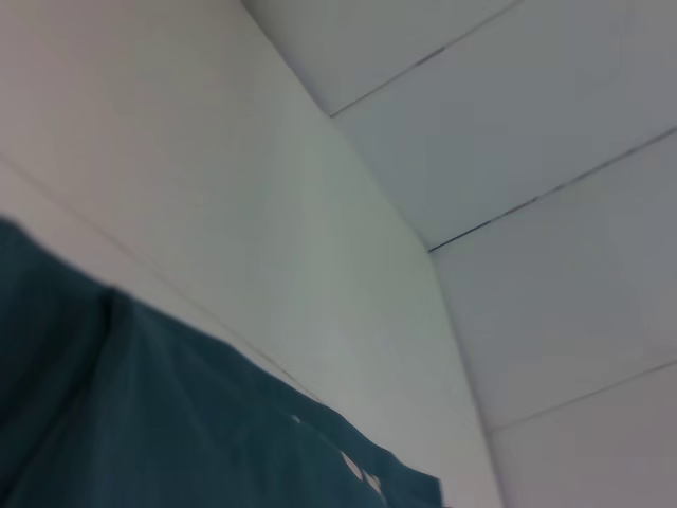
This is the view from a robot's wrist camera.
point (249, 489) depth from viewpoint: 37.1 centimetres
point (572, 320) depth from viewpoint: 100.4 centimetres
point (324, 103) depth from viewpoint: 95.8 centimetres
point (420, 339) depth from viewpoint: 89.3 centimetres
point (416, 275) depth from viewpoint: 103.8 centimetres
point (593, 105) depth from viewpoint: 102.8 centimetres
